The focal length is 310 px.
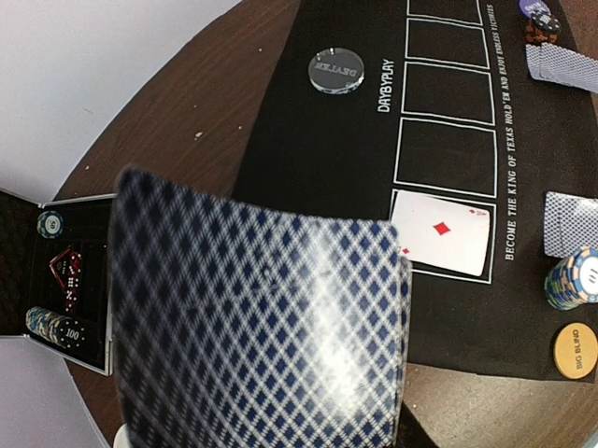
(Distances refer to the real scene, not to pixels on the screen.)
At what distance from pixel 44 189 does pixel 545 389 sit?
0.702 meters

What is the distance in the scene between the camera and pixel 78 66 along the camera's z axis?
12.33 inches

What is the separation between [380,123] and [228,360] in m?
0.281

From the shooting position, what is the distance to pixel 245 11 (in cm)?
38.7

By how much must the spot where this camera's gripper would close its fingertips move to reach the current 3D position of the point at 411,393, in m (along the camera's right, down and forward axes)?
(0.085, 0.081, 0.134)

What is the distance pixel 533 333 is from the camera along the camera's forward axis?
0.680 ft

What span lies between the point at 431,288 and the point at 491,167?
12.7cm

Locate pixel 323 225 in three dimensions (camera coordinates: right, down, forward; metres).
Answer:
(0.003, -0.001, 0.062)

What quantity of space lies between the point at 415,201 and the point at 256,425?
239mm

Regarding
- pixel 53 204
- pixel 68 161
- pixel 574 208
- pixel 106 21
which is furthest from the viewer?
pixel 68 161

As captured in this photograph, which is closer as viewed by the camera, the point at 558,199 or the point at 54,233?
the point at 558,199

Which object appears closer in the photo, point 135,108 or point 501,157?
point 501,157

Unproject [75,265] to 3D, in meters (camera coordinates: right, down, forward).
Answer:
(-0.300, 0.042, 0.327)

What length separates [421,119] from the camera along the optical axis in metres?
0.278

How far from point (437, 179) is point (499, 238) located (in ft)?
0.249

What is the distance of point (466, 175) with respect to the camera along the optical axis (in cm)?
25.5

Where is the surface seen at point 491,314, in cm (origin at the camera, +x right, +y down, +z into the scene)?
(14.9, 6.6, 22.1)

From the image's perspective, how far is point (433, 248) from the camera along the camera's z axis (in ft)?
0.805

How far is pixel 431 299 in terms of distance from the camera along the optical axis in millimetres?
235

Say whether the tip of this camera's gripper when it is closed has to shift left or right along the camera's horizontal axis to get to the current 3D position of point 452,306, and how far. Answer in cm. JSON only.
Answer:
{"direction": "right", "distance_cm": 11.5}

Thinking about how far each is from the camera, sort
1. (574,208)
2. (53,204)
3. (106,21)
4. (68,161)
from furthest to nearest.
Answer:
1. (68,161)
2. (53,204)
3. (106,21)
4. (574,208)

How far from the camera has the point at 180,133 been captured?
13.80 inches

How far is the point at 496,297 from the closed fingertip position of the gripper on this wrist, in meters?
0.203

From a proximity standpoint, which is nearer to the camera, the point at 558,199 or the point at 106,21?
the point at 558,199

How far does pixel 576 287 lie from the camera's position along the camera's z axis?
16.7cm

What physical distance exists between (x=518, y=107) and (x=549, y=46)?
4.30 inches

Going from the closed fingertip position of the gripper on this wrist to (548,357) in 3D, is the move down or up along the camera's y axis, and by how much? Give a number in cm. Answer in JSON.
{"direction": "down", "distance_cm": 5.2}
